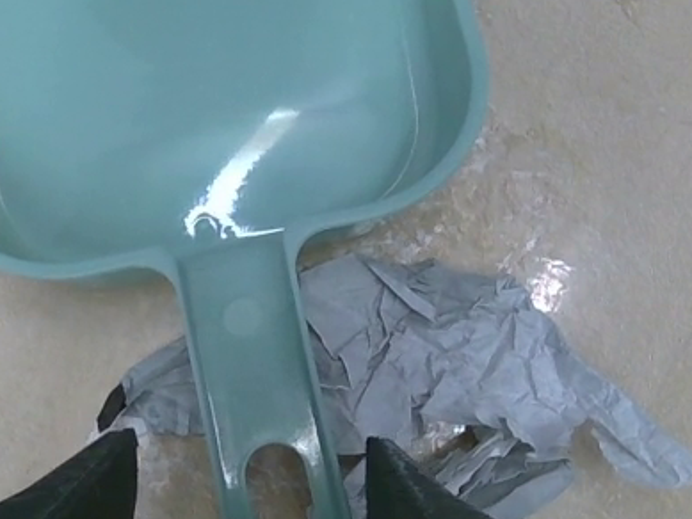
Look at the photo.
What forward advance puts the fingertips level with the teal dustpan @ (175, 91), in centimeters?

approx. 9.5 centimeters

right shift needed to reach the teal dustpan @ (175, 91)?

no

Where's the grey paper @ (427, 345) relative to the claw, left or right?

right

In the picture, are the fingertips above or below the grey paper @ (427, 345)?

below

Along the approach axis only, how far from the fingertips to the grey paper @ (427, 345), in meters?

approx. 0.038 meters

